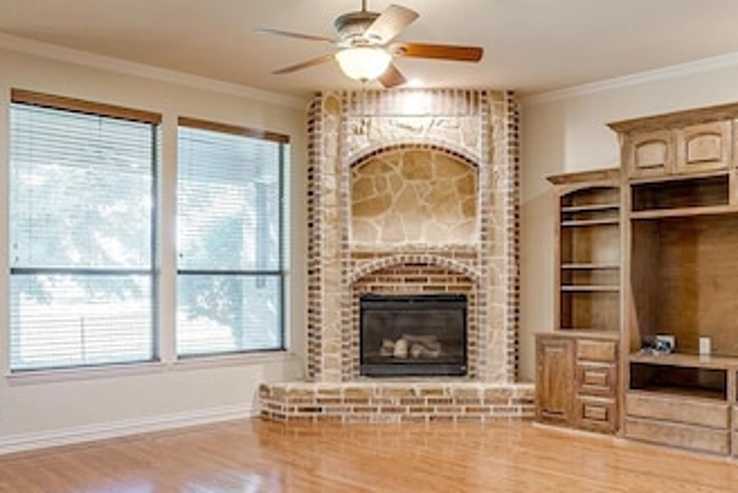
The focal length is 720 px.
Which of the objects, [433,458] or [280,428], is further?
[280,428]

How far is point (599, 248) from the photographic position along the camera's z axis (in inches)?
264

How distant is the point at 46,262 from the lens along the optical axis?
579 centimetres

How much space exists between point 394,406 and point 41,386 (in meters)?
2.98

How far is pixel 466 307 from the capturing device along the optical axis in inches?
279

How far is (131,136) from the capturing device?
20.8ft

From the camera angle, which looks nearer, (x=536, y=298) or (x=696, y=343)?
(x=696, y=343)

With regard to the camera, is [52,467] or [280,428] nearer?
[52,467]

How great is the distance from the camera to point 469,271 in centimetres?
695

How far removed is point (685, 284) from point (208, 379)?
426 cm

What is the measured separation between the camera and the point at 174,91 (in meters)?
6.54

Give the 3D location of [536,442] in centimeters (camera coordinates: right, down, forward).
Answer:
(134, 157, 567)

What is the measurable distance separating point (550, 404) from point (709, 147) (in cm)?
247

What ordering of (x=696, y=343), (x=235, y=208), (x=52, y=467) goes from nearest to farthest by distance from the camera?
(x=52, y=467)
(x=696, y=343)
(x=235, y=208)

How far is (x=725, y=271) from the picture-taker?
19.0 feet

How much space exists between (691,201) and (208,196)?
425 cm

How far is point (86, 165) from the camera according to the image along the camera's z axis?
6.05m

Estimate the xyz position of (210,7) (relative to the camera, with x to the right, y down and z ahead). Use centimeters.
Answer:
(-105, -157, 492)

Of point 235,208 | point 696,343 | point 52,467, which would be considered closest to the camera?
point 52,467

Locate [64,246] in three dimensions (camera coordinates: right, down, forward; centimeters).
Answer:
(-246, 1, 589)

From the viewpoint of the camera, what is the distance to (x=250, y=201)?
7129 mm

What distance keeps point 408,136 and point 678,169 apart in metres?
2.46

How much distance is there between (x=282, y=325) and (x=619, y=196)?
342 centimetres
